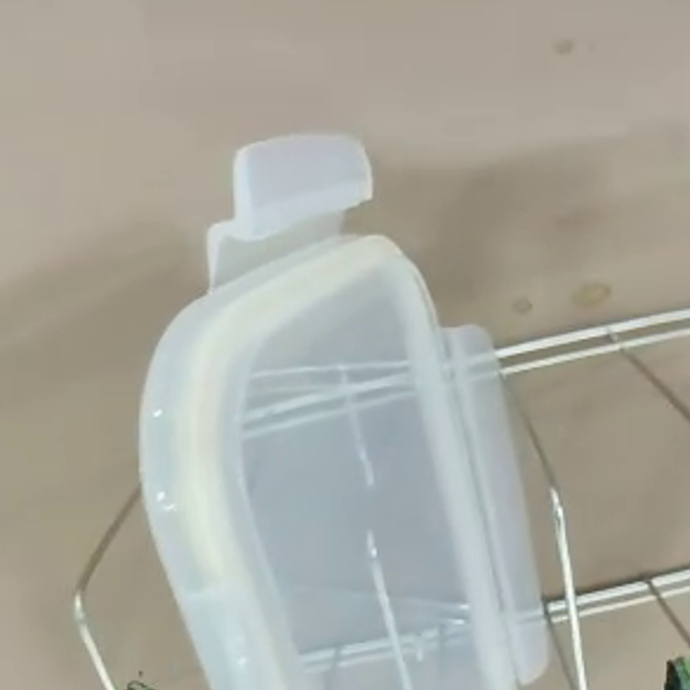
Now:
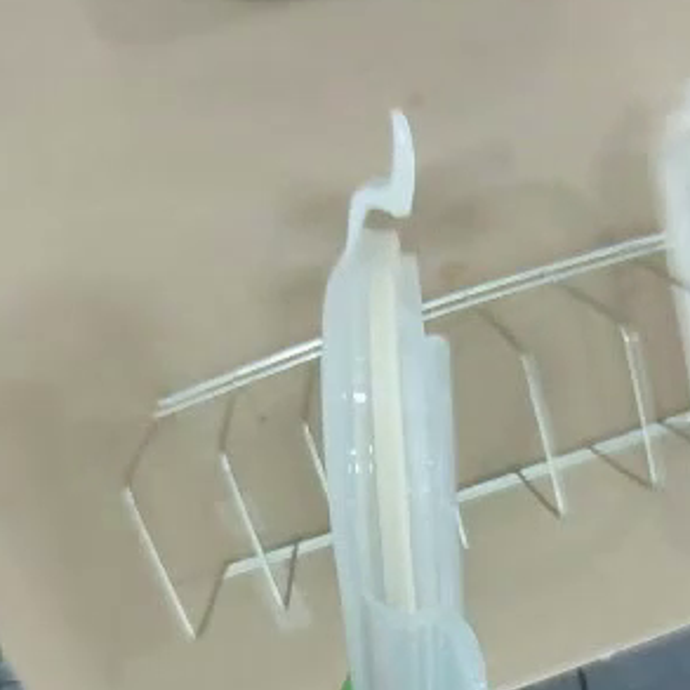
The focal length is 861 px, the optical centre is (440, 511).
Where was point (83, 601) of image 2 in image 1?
[49, 680]
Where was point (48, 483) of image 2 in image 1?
[8, 529]
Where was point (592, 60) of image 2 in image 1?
out of view
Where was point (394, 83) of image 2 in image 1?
[536, 18]
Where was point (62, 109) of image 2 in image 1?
[59, 17]
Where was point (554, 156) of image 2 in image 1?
out of view
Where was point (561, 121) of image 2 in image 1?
out of view
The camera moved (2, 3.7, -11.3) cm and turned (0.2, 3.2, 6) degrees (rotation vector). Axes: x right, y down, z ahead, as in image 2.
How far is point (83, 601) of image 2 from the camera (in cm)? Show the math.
Same point in image 1: (49, 680)
Lens distortion: too large to triangulate
Depth by eye ≈ 41.1 cm
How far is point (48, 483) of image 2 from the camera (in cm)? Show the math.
Same point in image 1: (8, 529)
Lens distortion: too large to triangulate
Depth by eye ≈ 38.5 cm
